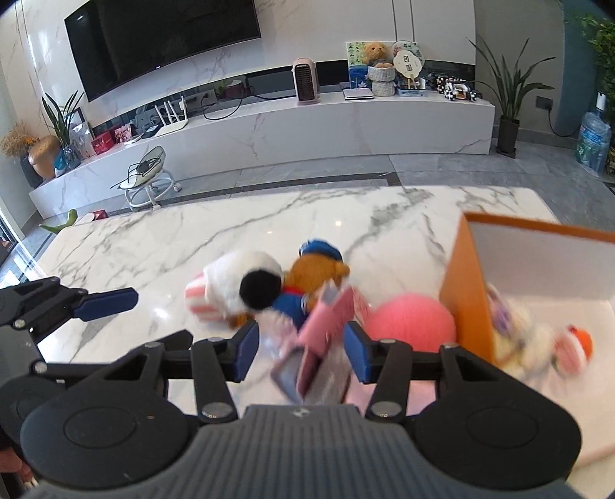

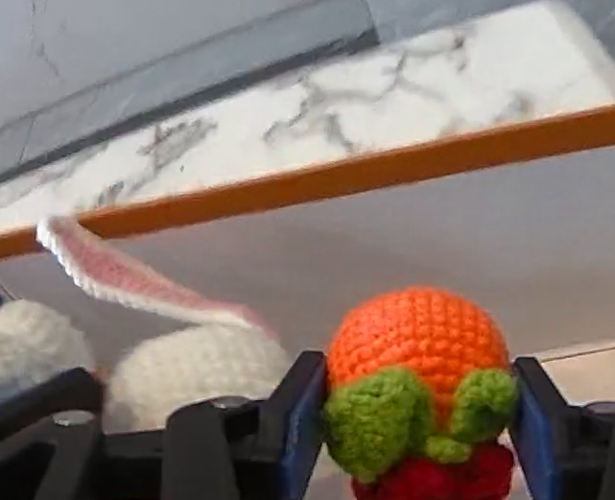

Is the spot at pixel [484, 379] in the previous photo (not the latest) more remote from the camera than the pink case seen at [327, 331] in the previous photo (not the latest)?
No
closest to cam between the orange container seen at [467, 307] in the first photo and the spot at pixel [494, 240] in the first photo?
The orange container seen at [467, 307] in the first photo
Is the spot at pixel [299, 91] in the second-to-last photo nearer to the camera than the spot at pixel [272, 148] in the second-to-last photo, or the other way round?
The spot at pixel [299, 91] in the second-to-last photo
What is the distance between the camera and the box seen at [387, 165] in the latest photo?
~0.20 m
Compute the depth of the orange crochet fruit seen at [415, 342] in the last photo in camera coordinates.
~0.12 m
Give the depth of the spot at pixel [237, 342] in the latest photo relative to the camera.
~0.17 m
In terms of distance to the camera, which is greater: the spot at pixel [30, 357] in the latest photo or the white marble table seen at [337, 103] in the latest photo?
The white marble table seen at [337, 103] in the latest photo
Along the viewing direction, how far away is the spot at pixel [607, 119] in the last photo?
~0.18 m
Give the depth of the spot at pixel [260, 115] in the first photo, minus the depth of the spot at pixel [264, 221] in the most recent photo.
1.07 m
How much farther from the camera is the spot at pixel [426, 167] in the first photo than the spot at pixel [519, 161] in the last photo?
1.09 m
